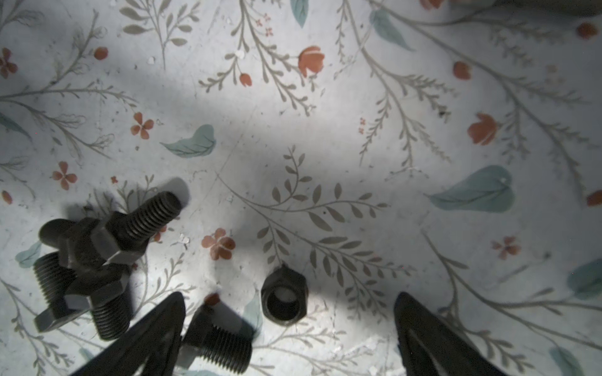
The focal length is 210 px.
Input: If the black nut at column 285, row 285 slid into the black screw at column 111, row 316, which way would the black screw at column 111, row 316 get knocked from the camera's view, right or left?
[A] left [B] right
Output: A
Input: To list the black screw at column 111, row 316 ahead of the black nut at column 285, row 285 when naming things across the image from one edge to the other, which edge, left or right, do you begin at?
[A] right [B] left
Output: B
